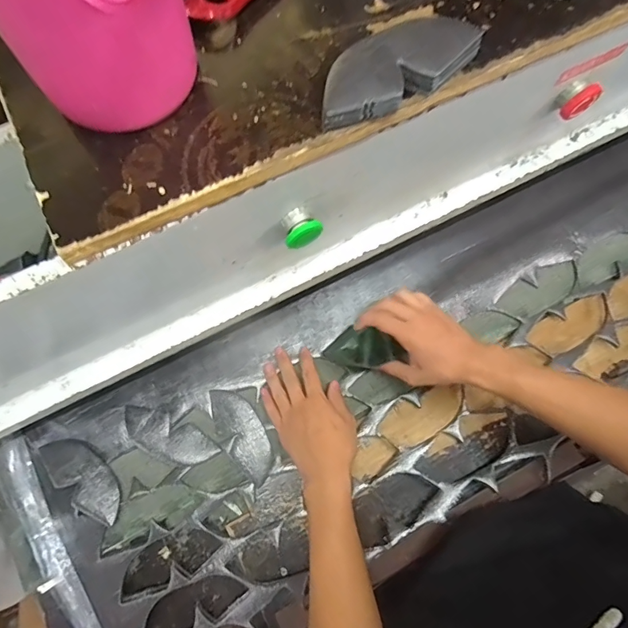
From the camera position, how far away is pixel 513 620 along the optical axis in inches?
12.74

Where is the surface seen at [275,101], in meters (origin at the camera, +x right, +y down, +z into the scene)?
(-0.030, -0.163, 0.322)

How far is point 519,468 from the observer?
52.2 centimetres

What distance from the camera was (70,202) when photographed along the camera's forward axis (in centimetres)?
29.3

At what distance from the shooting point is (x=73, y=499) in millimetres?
496

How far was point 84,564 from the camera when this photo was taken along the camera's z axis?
50.1 cm

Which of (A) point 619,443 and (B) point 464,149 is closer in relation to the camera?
(A) point 619,443

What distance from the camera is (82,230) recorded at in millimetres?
285

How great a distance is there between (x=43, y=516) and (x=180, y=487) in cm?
17.1

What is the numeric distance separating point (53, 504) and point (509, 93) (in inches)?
28.73

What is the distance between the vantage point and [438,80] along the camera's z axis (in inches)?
12.25

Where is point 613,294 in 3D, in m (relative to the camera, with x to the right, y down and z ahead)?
(0.426, -0.027, 0.613)

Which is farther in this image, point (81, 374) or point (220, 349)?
point (220, 349)

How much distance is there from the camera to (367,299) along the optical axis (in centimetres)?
59.3

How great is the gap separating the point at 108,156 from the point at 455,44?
0.270m

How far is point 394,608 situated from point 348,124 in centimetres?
45.3

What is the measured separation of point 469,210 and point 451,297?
12.1cm

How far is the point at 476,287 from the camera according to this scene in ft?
1.995

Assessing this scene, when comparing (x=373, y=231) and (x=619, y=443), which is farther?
(x=373, y=231)

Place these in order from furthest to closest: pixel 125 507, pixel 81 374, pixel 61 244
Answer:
pixel 125 507, pixel 81 374, pixel 61 244

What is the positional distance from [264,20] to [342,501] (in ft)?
1.525

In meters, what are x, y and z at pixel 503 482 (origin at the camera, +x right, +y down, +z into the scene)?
(0.230, 0.206, 0.514)

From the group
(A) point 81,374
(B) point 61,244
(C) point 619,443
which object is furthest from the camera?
(A) point 81,374
